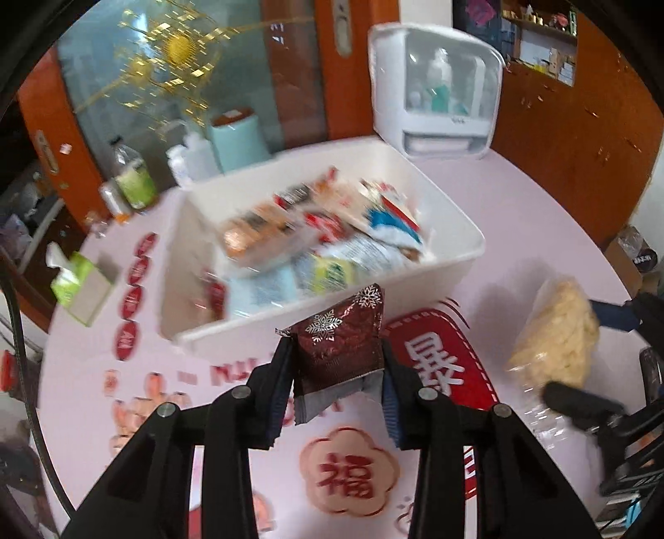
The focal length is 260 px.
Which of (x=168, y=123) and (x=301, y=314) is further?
(x=168, y=123)

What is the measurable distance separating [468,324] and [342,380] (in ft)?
0.714

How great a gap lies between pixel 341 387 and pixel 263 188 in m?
0.329

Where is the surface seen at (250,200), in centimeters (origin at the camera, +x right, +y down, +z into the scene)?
(-12.1, -12.2, 36.0)

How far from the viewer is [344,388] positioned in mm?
99

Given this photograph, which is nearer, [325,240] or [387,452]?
[387,452]

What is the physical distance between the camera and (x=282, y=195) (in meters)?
0.312

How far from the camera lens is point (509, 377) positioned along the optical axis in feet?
0.687

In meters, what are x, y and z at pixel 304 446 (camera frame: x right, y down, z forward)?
(-0.023, 0.150, 0.196)

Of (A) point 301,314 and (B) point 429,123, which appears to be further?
(B) point 429,123

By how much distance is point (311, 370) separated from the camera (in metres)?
0.104

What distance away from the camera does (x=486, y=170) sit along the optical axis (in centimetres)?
45.5

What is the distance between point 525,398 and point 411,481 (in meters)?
0.148

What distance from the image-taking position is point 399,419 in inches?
2.73

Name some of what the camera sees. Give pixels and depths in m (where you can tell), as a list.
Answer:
- puffed bag (556, 332)
- pale blue canister (237, 141): 0.412 m
- green tissue box (83, 290)
- white bin (465, 265): 0.218 m

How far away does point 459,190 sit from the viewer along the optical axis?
1.333 feet

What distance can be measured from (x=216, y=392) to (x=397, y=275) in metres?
0.212

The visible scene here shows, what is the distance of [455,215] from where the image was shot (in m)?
0.243
